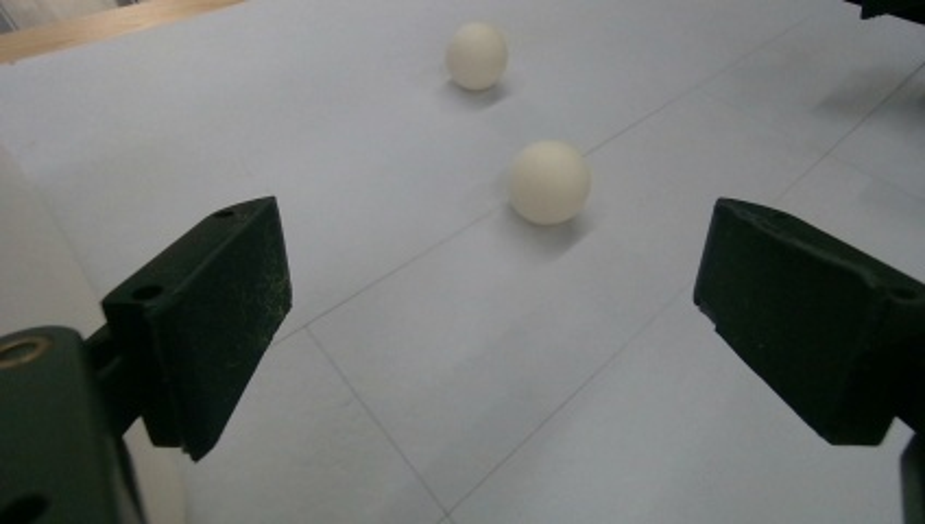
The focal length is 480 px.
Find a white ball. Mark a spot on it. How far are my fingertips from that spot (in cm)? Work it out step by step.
Where the fingertips would meet: pixel (483, 241), depth ≈ 10.8 cm
White ball: pixel (476, 51), depth ≈ 28.7 cm
Ahead = object depth − fingertip depth = 28.7 − 10.8 = 17.9 cm
Right of the fingertips ≈ 0.4 cm
Down from the fingertips ≈ -12.3 cm
Total distance = √(ahead² + right² + down²) = √(17.9² + 0.4² + (-12.3)²) = 21.7 cm
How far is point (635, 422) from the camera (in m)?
0.177
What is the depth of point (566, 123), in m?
0.296
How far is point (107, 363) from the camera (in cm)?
6.3
